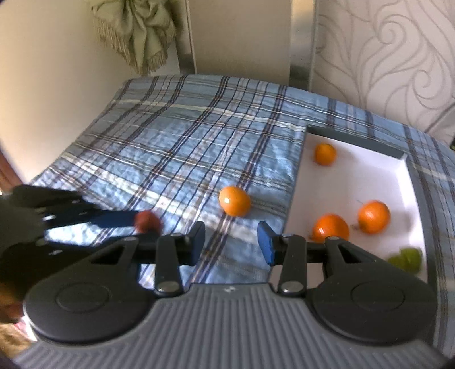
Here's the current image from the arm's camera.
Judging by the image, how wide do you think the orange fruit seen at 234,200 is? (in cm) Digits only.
4
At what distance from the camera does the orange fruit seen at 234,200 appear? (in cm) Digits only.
22
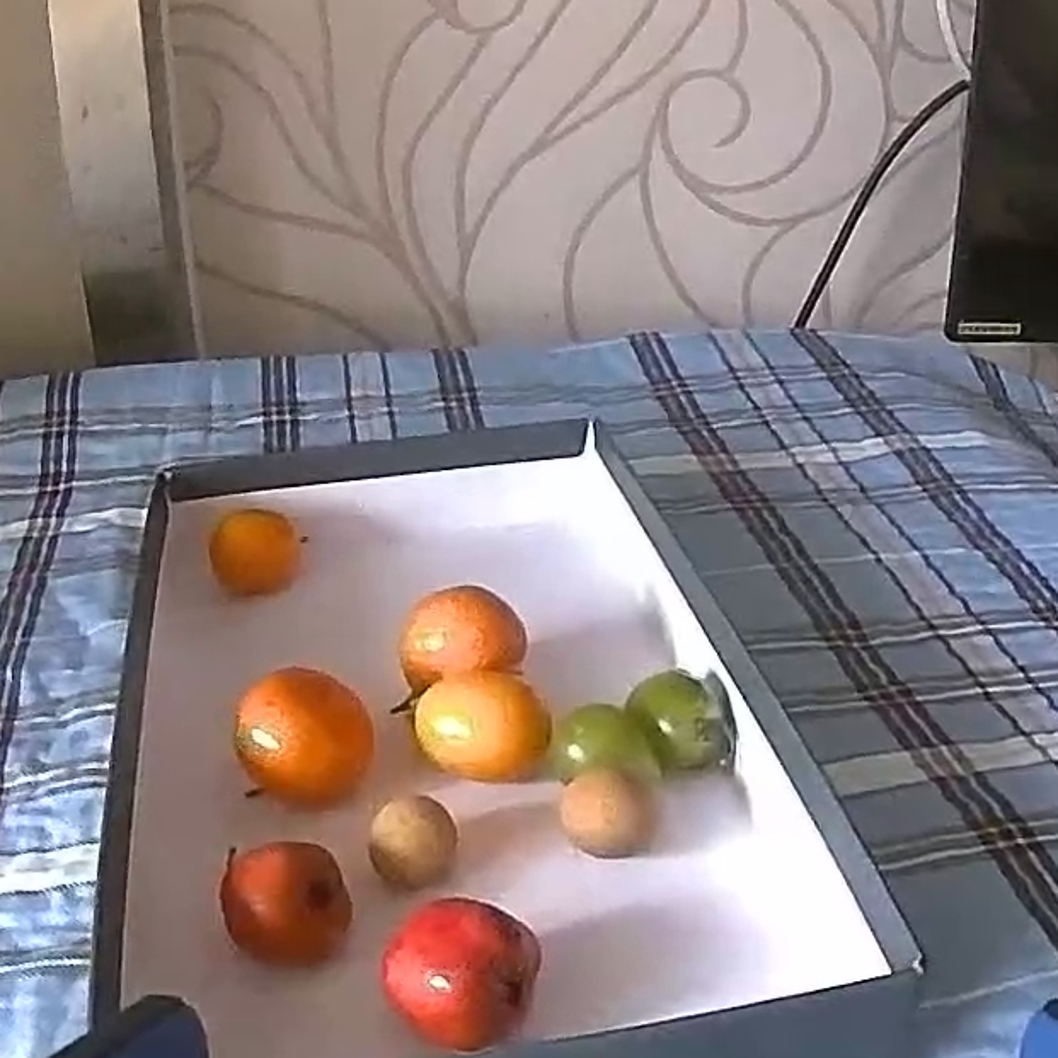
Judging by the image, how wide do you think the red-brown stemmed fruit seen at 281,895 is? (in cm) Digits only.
3
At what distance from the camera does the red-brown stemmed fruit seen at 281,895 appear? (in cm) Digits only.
30
